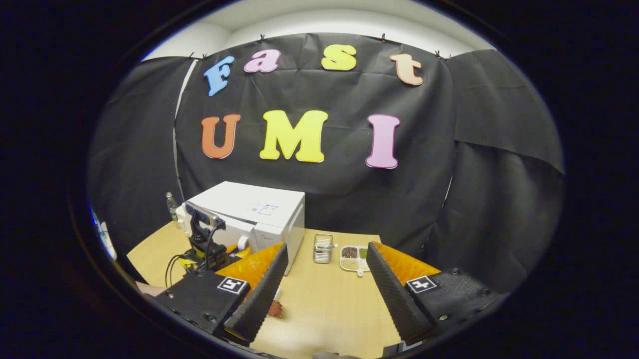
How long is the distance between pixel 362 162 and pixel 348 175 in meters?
0.10

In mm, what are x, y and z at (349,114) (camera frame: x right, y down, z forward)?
(136, -396, 719)

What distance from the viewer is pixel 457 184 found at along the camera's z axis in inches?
24.01

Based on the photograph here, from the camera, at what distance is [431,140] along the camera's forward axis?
0.66 m

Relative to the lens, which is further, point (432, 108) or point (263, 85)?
point (263, 85)

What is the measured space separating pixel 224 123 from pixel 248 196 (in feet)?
1.95

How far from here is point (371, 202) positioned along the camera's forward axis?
0.81 metres

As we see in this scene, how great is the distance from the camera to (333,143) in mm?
773

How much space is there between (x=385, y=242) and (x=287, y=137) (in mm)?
891

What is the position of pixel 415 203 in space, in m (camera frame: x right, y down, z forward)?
(0.518, 0.124, 0.765)

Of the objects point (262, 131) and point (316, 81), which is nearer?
point (316, 81)

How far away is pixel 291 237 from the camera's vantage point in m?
0.50

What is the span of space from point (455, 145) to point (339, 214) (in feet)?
2.65

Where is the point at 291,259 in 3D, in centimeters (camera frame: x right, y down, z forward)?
(-11.4, 31.7, 52.0)

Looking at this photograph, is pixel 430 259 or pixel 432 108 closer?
pixel 432 108

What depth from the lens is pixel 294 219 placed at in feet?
1.71

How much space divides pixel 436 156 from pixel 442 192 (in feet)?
0.77

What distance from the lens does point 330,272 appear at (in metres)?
0.51

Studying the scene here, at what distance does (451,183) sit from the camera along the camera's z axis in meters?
0.66

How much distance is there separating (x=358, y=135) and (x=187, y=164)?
1169 millimetres

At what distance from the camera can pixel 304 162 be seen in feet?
2.69
